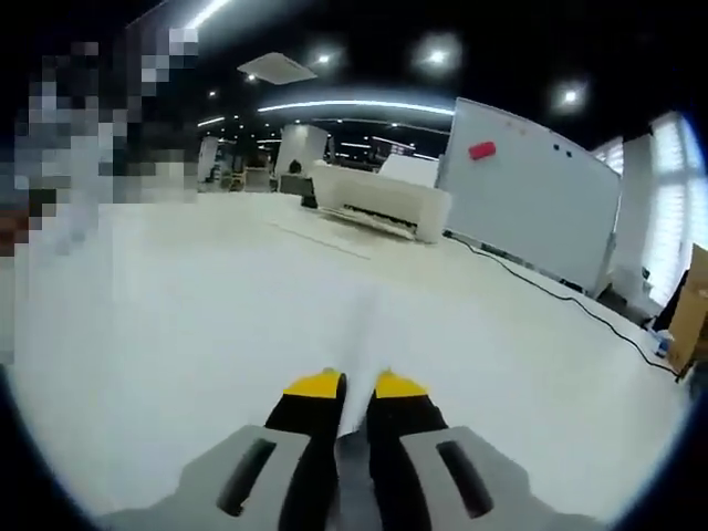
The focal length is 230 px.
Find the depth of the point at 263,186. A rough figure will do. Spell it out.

three thousand three hundred forty millimetres

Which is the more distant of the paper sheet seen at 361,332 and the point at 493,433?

the paper sheet seen at 361,332

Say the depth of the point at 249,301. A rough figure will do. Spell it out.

one hundred seventy-eight millimetres

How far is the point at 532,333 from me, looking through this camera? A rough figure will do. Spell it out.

two hundred eighteen millimetres

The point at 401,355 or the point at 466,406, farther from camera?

the point at 401,355

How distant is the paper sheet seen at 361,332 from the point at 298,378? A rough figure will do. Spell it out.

seventy millimetres

